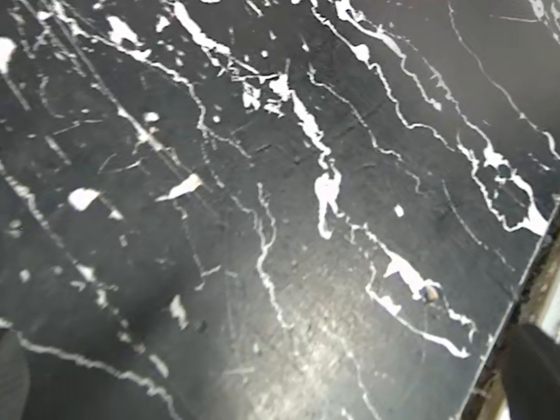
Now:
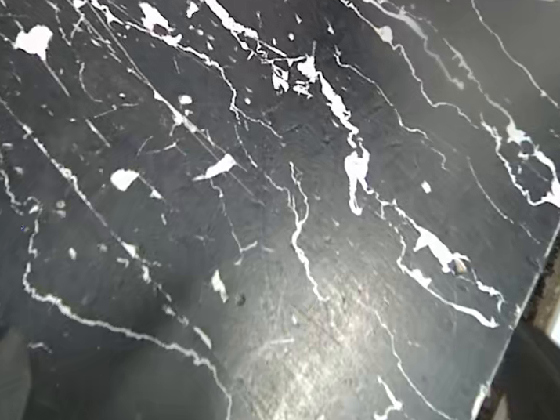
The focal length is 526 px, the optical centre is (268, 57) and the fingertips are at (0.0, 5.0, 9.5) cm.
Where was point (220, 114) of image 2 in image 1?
[187, 132]
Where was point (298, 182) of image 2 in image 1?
[266, 204]
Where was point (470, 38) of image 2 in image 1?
[449, 57]
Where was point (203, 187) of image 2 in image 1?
[165, 208]
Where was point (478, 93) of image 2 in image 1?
[456, 115]
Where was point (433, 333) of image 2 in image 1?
[401, 363]
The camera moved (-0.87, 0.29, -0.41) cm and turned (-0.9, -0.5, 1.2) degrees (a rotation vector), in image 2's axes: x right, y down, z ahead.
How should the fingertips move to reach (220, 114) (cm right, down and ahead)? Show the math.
In image 1: (187, 132)
Lens distortion: small
Corrected for the turn = (187, 132) rotated by (0.9, 0.5, -1.2) degrees = (193, 125)
Shift in x = 193 - 220 = -27 px
Pixels from centre = 193 - 268 = -75 px
Depth = (focal length * move right - pixels from centre * move ahead) / shift = (526 * (-0.87) - (-75) * (-0.41)) / (-27) = (-457.62 - 30.75) / (-27) = -488.37 / (-27) = 18.1 cm
Right of the camera ~ -1.6 cm
Down from the camera ~ 1.8 cm
From the fingertips = (right, down, depth) - fingertips = (-1.6, 1.8, 18.1) - (0.0, 5.0, 9.5) = (-1.6, -3.2, 8.6) cm
If I closed now, would that point be between the fingertips? no
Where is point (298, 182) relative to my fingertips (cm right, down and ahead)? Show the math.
In image 1: (266, 204)
Lens distortion: small
Corrected for the turn = (266, 204) rotated by (0.9, 0.5, -1.2) degrees = (274, 195)
Shift in x = 274 - 298 = -24 px
Pixels from centre = 274 - 268 = 6 px
Depth = (focal length * move right - pixels from centre * move ahead) / shift = (526 * (-0.87) - 6 * (-0.41)) / (-24) = (-457.62 - (-2.46)) / (-24) = -455.16 / (-24) = 19.0 cm
Right of the camera ~ 1.1 cm
Down from the camera ~ 4.2 cm
From the fingertips = (right, down, depth) - fingertips = (1.1, 4.2, 19.0) - (0.0, 5.0, 9.5) = (1.1, -0.8, 9.5) cm
If I closed now, would that point be between the fingertips? no
